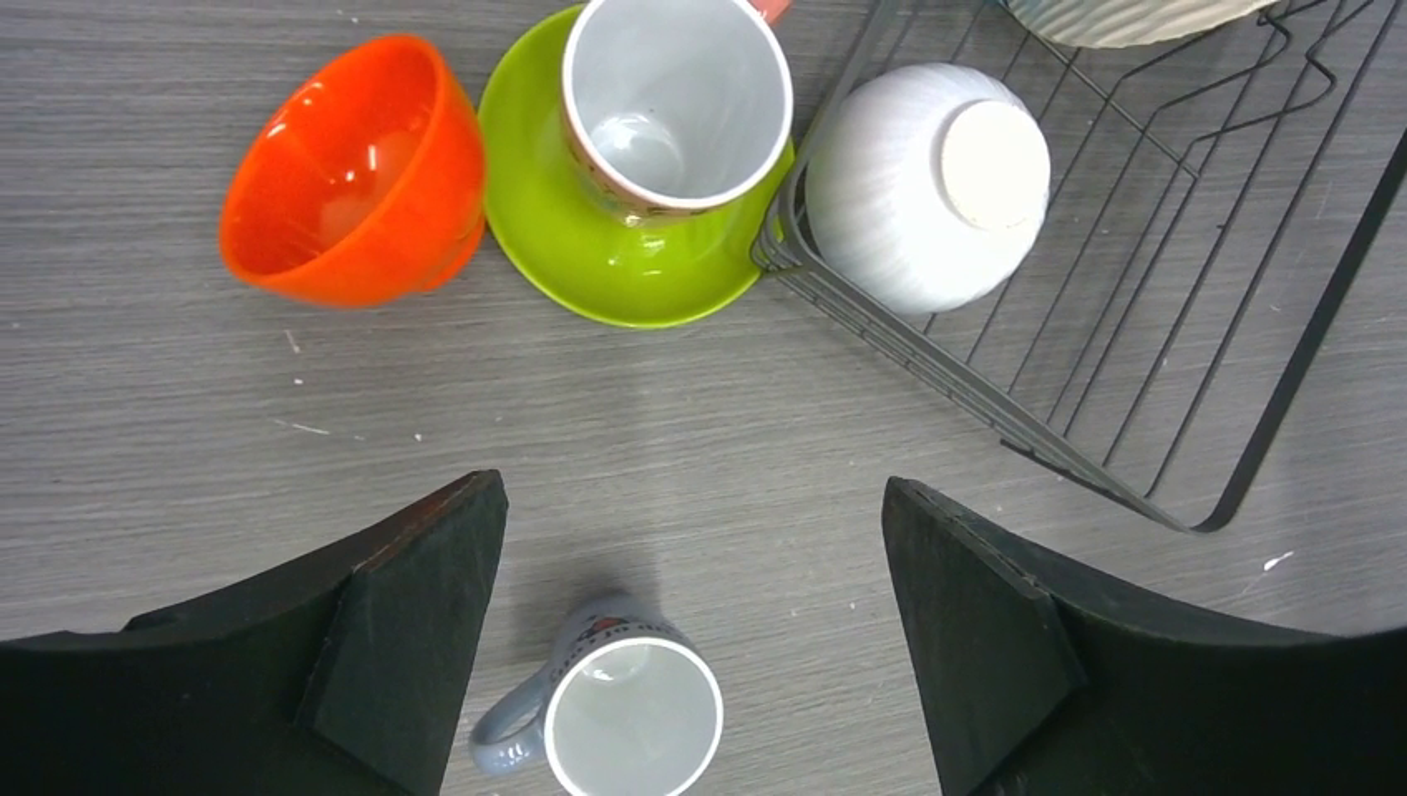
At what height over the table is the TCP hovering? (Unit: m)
0.21
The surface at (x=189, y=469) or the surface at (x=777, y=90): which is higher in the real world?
surface at (x=777, y=90)
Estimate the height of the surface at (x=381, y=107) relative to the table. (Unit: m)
0.03
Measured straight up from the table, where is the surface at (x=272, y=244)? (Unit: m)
0.04
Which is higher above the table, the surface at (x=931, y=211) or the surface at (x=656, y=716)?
surface at (x=931, y=211)
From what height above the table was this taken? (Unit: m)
0.35
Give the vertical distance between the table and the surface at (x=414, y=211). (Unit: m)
0.09
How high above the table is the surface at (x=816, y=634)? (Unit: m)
0.00
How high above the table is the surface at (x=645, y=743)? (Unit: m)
0.06
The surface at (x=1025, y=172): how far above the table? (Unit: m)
0.09
